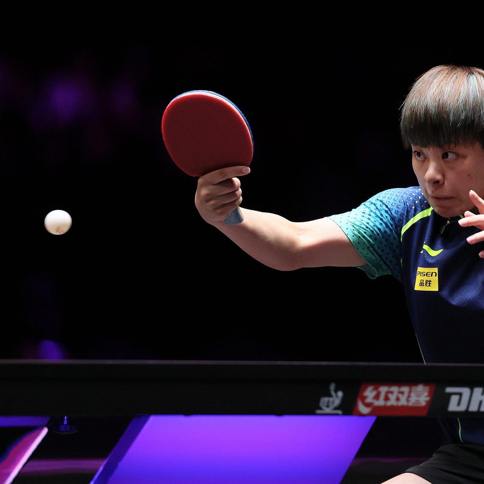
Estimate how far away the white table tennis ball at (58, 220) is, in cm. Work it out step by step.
Edges: (44, 222), (71, 221)
Actual span ≈ 5.5 cm
Span in the image = √((71 - 44)² + (222 - 221)²) = 27 px
Focal length ≈ 4690 px
Depth = focal length · actual span / span in the image = 4690 · 5.5 / 27 = 955.4 cm
